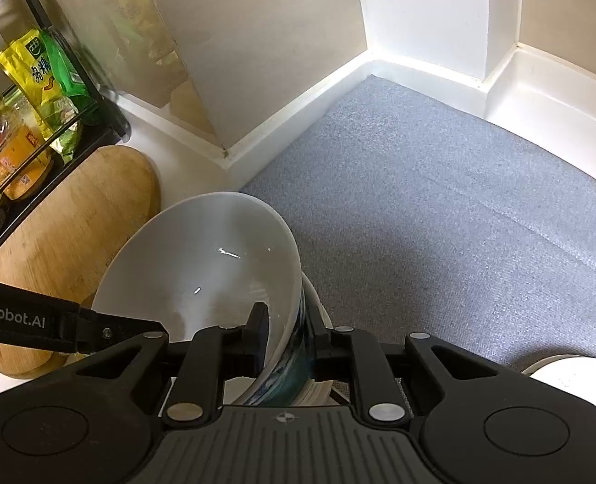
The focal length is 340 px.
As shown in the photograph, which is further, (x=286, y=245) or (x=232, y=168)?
(x=232, y=168)

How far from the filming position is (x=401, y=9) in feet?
0.943

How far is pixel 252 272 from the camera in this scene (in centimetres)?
17.2

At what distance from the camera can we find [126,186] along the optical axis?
0.367m

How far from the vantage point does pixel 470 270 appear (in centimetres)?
23.7

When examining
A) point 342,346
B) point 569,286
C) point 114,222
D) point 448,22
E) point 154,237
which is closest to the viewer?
point 342,346

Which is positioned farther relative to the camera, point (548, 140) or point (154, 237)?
point (548, 140)

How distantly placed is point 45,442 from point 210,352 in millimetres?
47

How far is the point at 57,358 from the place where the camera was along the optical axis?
0.268 m

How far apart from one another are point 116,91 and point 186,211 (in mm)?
382

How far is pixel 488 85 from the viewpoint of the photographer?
29.0 centimetres

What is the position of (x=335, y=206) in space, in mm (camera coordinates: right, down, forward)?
(33, -31, 296)

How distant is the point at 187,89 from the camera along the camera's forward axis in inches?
10.32

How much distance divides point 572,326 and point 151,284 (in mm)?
288

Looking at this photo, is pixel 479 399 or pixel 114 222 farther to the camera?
pixel 114 222

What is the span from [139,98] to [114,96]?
75 millimetres

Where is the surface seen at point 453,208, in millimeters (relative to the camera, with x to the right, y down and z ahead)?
(131, -28, 268)

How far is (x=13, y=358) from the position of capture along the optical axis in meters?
0.265

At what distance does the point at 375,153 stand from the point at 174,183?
22.1 centimetres

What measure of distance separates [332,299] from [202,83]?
20.1 cm

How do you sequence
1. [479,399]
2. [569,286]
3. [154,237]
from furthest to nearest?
[569,286]
[154,237]
[479,399]

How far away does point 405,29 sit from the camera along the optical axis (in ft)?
1.002

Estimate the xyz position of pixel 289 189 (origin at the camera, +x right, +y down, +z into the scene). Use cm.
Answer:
(-0.7, -4.9, 31.8)
